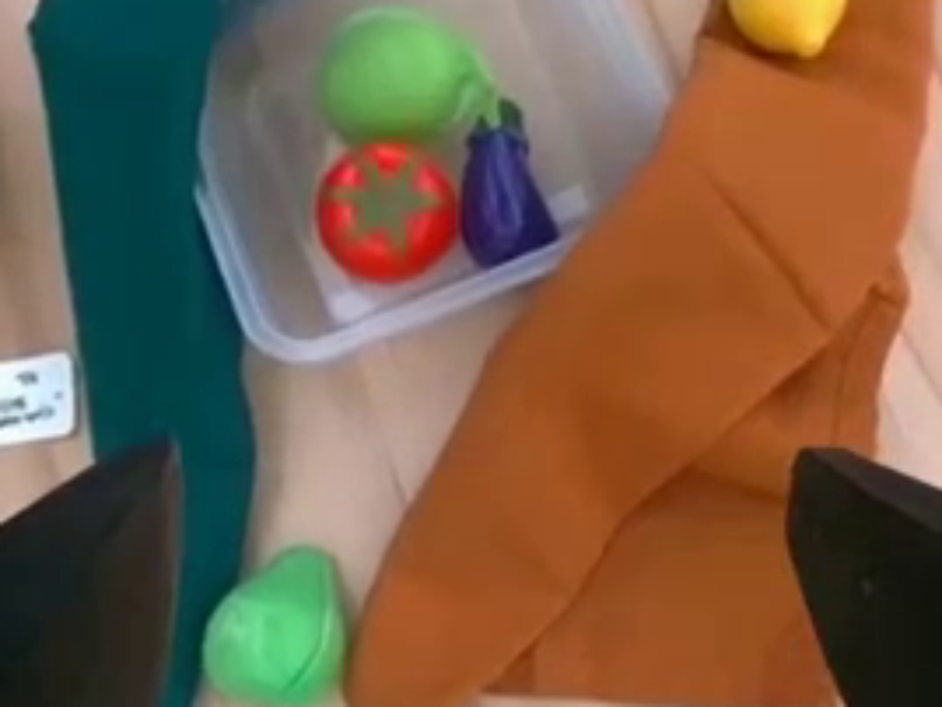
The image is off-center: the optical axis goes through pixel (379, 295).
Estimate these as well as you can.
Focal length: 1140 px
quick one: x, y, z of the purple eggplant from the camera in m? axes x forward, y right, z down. [0.436, 0.053, -0.033]
